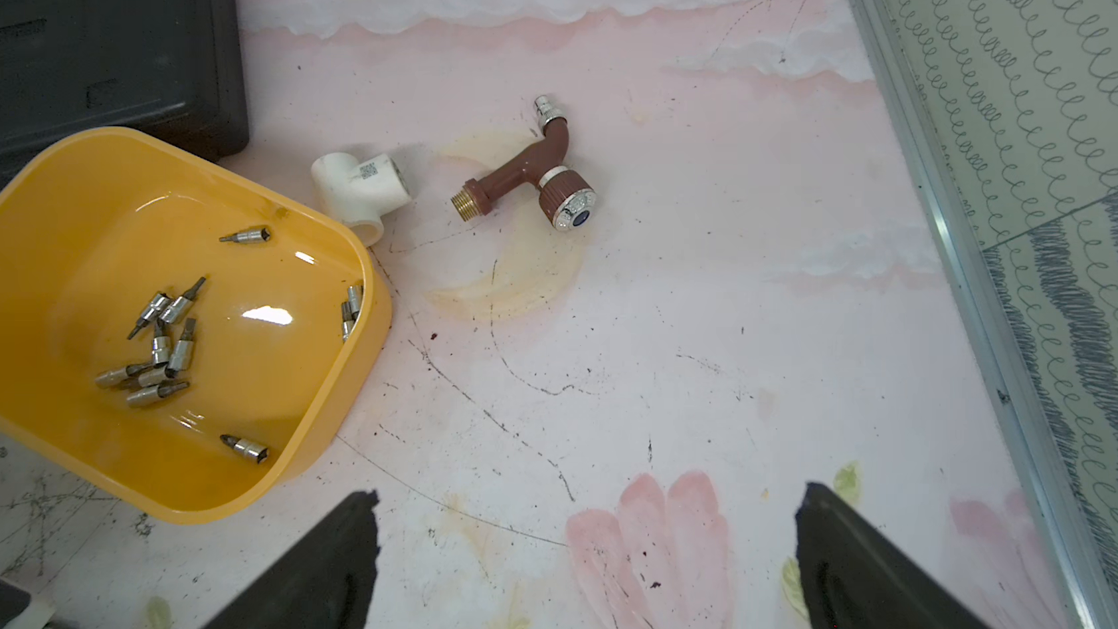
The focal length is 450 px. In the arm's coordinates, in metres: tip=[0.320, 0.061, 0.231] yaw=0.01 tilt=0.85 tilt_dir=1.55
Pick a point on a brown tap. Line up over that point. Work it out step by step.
Brown tap: at (568, 200)
Spot straight below the gripper: (574, 470)
Error right in the image ≈ -0.006 m
Error up in the image ≈ 0.162 m
Image right, in the arm's axes = (cos(yaw), sin(yaw)) = (cos(0.01), sin(0.01)) = (1.000, 0.010)
Image up, in the arm's axes = (-sin(yaw), cos(yaw)) = (-0.010, 1.000)
Move = error right · image right + error up · image up = -0.006 · (1.000, 0.010) + 0.162 · (-0.010, 1.000) = (-0.008, 0.162) m
New position = tip + move = (0.320, 0.061) + (-0.008, 0.162) = (0.312, 0.223) m
Length of the move = √((-0.008)² + 0.162²) = 0.162 m
Lined up already (within 0.02 m)? 0.162 ≥ 0.02, so no
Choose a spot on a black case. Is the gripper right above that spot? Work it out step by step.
Black case: at (99, 39)
Spot straight below the gripper: (574, 470)
Error right in the image ≈ -0.337 m
Error up in the image ≈ 0.256 m
Image right, in the arm's axes = (cos(yaw), sin(yaw)) = (cos(0.01), sin(0.01)) = (1.000, 0.010)
Image up, in the arm's axes = (-sin(yaw), cos(yaw)) = (-0.010, 1.000)
Move = error right · image right + error up · image up = -0.337 · (1.000, 0.010) + 0.256 · (-0.010, 1.000) = (-0.340, 0.253) m
New position = tip + move = (0.320, 0.061) + (-0.340, 0.253) = (-0.020, 0.314) m
Length of the move = √((-0.340)² + 0.253²) = 0.424 m
Lined up (within 0.02 m)? 0.424 ≥ 0.02, so no
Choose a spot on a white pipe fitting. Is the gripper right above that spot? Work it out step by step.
White pipe fitting: at (360, 189)
Spot straight below the gripper: (574, 470)
Error right in the image ≈ -0.153 m
Error up in the image ≈ 0.169 m
Image right, in the arm's axes = (cos(yaw), sin(yaw)) = (cos(0.01), sin(0.01)) = (1.000, 0.010)
Image up, in the arm's axes = (-sin(yaw), cos(yaw)) = (-0.010, 1.000)
Move = error right · image right + error up · image up = -0.153 · (1.000, 0.010) + 0.169 · (-0.010, 1.000) = (-0.155, 0.167) m
New position = tip + move = (0.320, 0.061) + (-0.155, 0.167) = (0.165, 0.228) m
Length of the move = √((-0.155)² + 0.167²) = 0.228 m
Lined up (within 0.02 m)? 0.228 ≥ 0.02, so no
